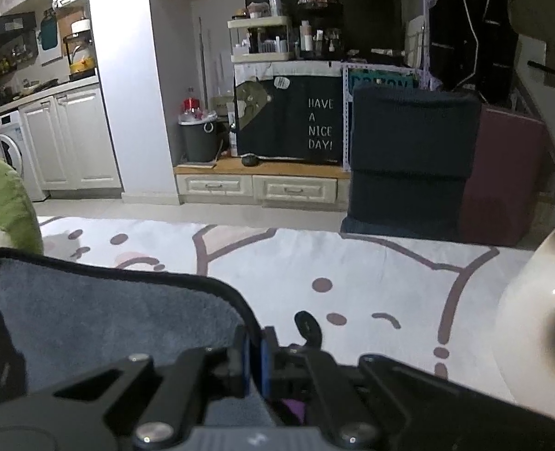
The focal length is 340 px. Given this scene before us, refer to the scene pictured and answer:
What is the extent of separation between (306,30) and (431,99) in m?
1.10

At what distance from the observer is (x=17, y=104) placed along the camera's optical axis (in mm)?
2023

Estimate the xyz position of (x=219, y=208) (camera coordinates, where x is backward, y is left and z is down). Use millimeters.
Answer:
(-2115, 358, -107)

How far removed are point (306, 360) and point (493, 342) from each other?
239mm

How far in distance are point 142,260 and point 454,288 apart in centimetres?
34.1

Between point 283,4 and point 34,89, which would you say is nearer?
point 283,4

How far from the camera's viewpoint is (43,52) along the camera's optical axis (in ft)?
7.34

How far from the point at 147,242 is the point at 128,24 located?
1848 millimetres

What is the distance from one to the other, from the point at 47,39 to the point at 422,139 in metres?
3.06

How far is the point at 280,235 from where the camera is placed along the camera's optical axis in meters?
0.40

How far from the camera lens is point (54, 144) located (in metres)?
2.15

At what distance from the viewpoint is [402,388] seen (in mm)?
69

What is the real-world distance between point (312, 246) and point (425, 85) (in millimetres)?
1558

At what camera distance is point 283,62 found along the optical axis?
68.09 inches

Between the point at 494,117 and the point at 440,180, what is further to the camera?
the point at 494,117

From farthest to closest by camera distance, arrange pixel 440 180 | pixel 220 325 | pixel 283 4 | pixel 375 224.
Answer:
pixel 283 4, pixel 375 224, pixel 440 180, pixel 220 325

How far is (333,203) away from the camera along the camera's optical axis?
1987 mm

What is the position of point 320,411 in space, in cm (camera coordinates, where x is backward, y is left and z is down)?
(-6.4, -0.9, 3.9)

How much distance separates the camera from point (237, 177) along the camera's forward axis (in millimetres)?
2029

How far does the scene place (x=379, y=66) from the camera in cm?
160.3

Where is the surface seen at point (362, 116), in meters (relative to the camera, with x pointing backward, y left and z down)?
(-0.877, -0.230, -0.294)

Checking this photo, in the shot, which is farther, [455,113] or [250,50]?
[250,50]

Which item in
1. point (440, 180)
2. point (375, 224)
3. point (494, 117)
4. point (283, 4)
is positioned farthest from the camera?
point (283, 4)
